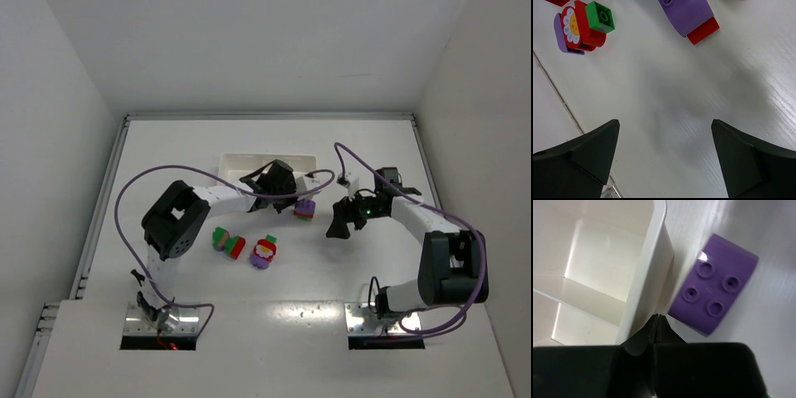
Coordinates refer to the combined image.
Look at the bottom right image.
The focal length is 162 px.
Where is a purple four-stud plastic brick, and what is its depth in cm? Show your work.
Location: (714, 295)
Opposite edges: (690, 326), (736, 245)
Apparent size = √((736 - 690)² + (326 - 245)²) = 93 px
True size ≈ 5.6 cm
Depth = focal length · true size / apparent size = 162 · 5.6 / 93 = 9.8 cm
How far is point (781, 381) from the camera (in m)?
0.16
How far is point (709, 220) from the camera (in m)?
0.16
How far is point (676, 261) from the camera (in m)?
0.17
